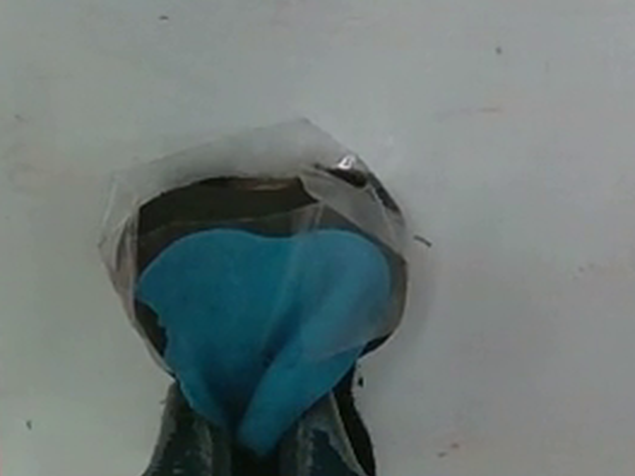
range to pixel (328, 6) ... 13 centimetres
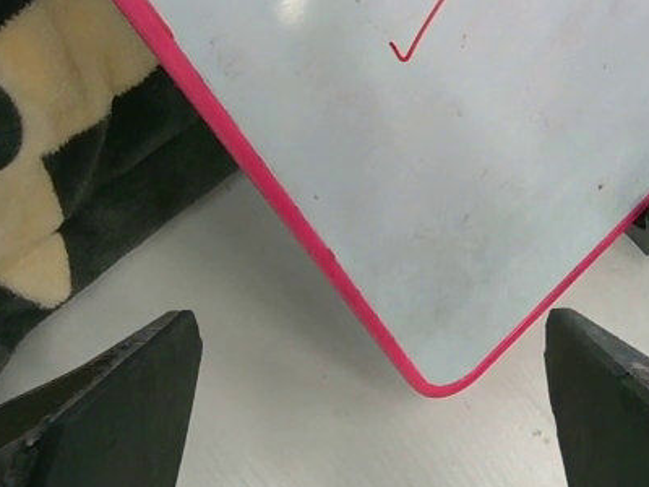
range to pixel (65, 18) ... 22 centimetres
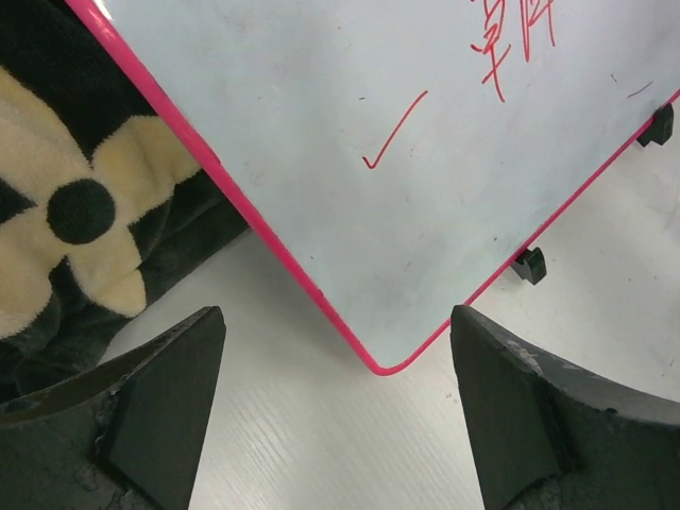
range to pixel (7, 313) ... 19 centimetres
